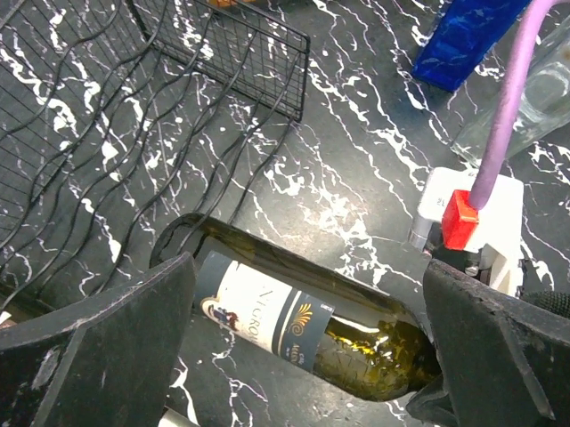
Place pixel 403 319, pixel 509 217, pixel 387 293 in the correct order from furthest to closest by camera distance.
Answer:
1. pixel 387 293
2. pixel 403 319
3. pixel 509 217

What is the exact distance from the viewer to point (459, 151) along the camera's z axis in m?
0.433

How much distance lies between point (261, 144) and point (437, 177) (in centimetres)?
27.2

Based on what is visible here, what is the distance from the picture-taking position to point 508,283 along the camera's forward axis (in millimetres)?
159

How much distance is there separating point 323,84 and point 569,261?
1.133 feet

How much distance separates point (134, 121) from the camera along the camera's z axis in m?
0.432

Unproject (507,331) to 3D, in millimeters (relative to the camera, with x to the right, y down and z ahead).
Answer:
(49, 26, 81)

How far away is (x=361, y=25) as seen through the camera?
1.545ft

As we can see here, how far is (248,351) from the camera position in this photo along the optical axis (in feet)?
1.243

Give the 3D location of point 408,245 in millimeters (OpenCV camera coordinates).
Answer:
(134, 35, 408)

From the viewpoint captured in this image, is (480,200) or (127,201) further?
(127,201)

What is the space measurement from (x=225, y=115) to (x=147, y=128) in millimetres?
86

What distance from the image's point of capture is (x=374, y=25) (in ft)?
1.546

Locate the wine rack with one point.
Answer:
(244,62)

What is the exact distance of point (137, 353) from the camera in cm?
10.4

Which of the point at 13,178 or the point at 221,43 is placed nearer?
the point at 13,178

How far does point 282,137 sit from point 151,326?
339mm

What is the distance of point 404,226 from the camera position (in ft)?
1.354
